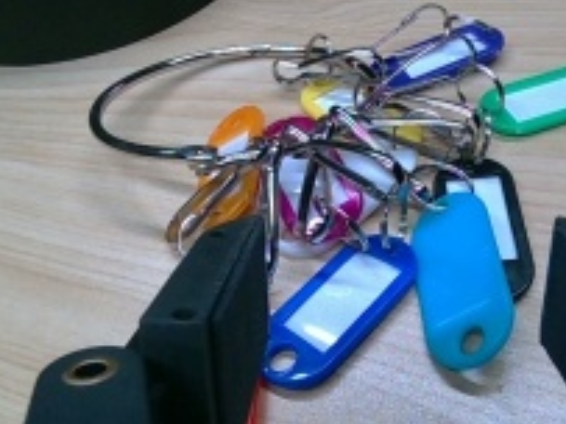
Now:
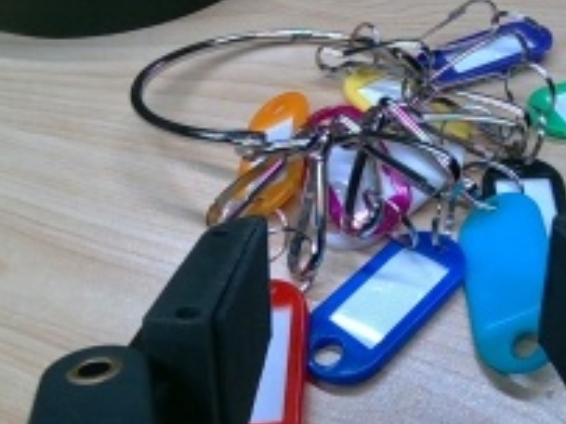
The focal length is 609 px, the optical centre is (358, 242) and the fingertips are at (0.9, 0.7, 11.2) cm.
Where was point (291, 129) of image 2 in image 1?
[245, 142]
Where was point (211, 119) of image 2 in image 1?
[172, 136]
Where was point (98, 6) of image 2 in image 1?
[63, 32]
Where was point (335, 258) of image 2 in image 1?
[292, 265]
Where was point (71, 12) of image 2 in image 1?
[40, 39]
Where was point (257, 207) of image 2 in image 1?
[213, 221]
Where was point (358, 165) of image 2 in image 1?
[310, 174]
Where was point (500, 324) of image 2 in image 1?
[449, 322]
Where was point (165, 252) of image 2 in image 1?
[128, 269]
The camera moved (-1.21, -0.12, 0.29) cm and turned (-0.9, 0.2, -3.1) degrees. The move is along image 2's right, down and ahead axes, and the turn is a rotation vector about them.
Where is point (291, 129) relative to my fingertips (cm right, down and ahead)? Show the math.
Same point in image 1: (245, 142)
Lens distortion: small
Corrected for the turn = (245, 142) rotated by (0.9, -0.2, 3.1) degrees = (248, 126)
Parallax in x = 248 - 291 = -43 px
Pixels from centre = 248 - 358 = -110 px
Depth = (focal length * move right - pixels from centre * move ahead) / parallax = (609 * (-1.21) - (-110) * 0.29) / (-43) = (-736.89 - (-31.9)) / (-43) = -704.99 / (-43) = 16.4 cm
Right of the camera = (x - centre x) * depth / focal length = (291 - 358) * 16.4 / 609 = -1.8 cm
Down from the camera = (y - centre y) * depth / focal length = (129 - 242) * 16.4 / 609 = -3.0 cm
Offset = (right, down, depth) - fingertips = (-1.8, -3.0, 16.4) - (0.9, 0.7, 11.2) = (-2.7, -3.7, 5.2) cm
Would the fingertips close on that exact spot? no
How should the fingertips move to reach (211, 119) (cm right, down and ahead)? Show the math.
Same point in image 1: (172, 136)
Lens distortion: small
Corrected for the turn = (172, 136) rotated by (0.9, -0.2, 3.1) degrees = (175, 116)
Parallax in x = 175 - 211 = -36 px
Pixels from centre = 175 - 358 = -183 px
Depth = (focal length * move right - pixels from centre * move ahead) / parallax = (609 * (-1.21) - (-183) * 0.29) / (-36) = (-736.89 - (-53.07)) / (-36) = -683.82 / (-36) = 19.0 cm
Right of the camera = (x - centre x) * depth / focal length = (211 - 358) * 19.0 / 609 = -4.6 cm
Down from the camera = (y - centre y) * depth / focal length = (119 - 242) * 19.0 / 609 = -3.8 cm
Offset = (right, down, depth) - fingertips = (-4.6, -3.8, 19.0) - (0.9, 0.7, 11.2) = (-5.5, -4.5, 7.8) cm
Would the fingertips close on that exact spot? no
